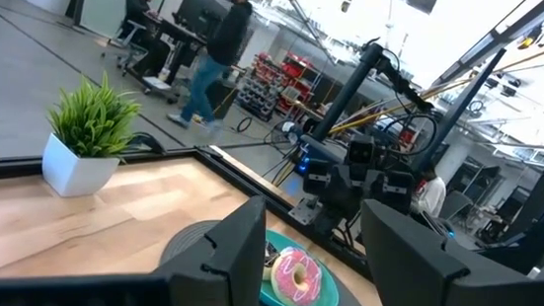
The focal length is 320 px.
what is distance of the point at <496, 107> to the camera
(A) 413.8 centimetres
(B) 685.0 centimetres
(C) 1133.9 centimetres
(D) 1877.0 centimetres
A
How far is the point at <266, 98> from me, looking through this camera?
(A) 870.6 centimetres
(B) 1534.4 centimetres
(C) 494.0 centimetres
C
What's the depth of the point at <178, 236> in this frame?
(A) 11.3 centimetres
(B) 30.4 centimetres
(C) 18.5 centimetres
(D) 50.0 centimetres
D
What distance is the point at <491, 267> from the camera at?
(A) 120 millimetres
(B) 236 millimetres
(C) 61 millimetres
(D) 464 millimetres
C
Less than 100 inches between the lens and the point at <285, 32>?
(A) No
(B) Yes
A
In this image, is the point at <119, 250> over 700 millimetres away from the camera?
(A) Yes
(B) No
B
